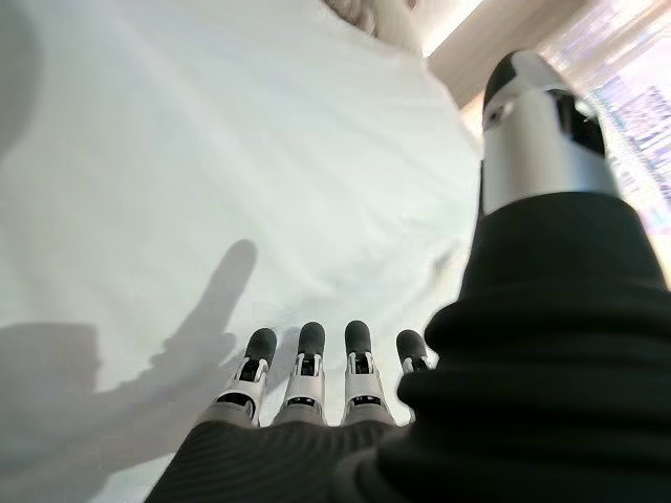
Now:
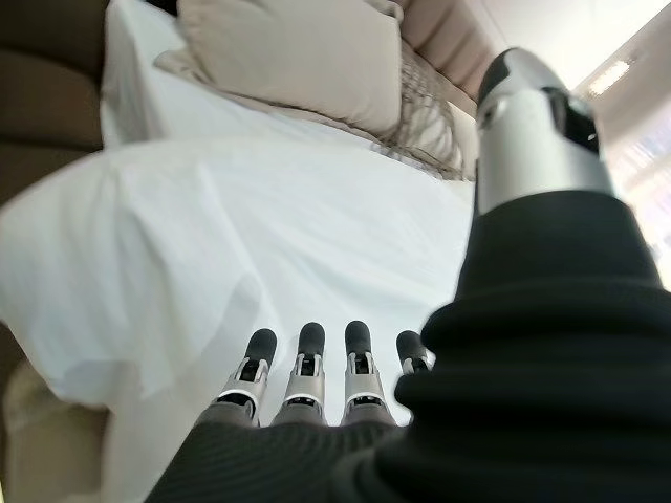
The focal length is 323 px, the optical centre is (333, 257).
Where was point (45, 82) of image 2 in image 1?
out of view
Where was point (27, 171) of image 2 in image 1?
out of view
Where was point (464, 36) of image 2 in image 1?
out of view
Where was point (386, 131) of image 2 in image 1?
out of view
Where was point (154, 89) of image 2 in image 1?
out of view
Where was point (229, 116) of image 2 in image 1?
out of view
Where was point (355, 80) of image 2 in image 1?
out of view
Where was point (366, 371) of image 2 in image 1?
on the gripper
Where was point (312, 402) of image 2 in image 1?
on the gripper
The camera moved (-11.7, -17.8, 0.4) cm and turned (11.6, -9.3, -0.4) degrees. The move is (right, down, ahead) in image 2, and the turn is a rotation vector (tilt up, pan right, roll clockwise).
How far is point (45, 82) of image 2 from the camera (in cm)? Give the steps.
Match in image 1: out of view, so can't triangulate
Depth by eye ≈ 58.6 cm
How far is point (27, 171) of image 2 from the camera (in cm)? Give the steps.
Match in image 1: out of view, so can't triangulate
Depth by eye ≈ 47.9 cm
